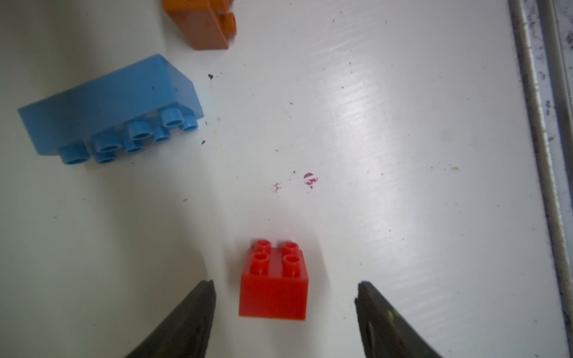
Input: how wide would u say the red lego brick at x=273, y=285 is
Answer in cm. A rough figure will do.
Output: Around 3 centimetres across.
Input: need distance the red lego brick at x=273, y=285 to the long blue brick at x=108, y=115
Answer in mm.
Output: About 99 millimetres apart.
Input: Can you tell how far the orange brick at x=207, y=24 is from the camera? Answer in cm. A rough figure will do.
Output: The depth is 9 centimetres.
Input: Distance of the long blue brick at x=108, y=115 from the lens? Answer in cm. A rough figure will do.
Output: 8 centimetres, roughly.
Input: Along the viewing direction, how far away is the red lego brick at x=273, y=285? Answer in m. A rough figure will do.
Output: It's roughly 0.09 metres from the lens.
